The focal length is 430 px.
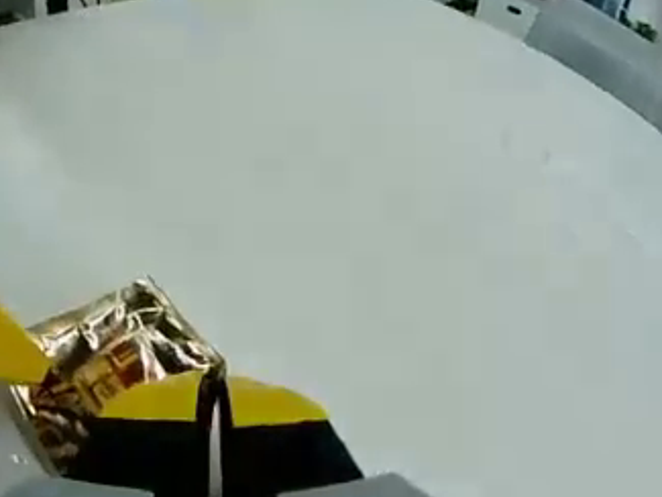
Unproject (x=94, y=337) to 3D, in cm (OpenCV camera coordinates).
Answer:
(-7.7, 3.2, 12.6)

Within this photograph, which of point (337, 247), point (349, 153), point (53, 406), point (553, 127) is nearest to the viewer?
point (53, 406)

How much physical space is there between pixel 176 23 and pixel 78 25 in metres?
0.10

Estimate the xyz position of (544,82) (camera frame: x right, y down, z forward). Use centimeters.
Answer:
(34.2, -22.9, 56.3)

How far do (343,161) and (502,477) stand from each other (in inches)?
7.67

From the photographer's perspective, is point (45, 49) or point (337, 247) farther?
point (45, 49)

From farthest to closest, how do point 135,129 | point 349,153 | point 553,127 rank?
point 553,127 → point 349,153 → point 135,129

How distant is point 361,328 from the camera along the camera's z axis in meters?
0.18

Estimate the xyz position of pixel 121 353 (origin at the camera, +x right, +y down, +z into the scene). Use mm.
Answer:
(-67, 37, 126)

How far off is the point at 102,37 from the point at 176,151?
0.21 metres

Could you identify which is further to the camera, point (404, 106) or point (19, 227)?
point (404, 106)

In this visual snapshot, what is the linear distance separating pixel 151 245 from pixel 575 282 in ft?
0.80

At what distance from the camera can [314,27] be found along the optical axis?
45.3 cm

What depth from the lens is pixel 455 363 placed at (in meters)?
0.18

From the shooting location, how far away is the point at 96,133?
0.22 metres

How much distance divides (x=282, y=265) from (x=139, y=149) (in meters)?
0.11

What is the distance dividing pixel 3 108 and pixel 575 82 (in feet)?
2.73

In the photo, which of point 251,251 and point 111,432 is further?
point 251,251

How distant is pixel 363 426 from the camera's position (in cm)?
14.6

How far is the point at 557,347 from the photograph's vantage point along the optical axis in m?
0.20

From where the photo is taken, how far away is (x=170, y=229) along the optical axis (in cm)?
18.5

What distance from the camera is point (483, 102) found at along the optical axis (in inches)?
15.98

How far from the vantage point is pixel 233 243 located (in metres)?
0.19
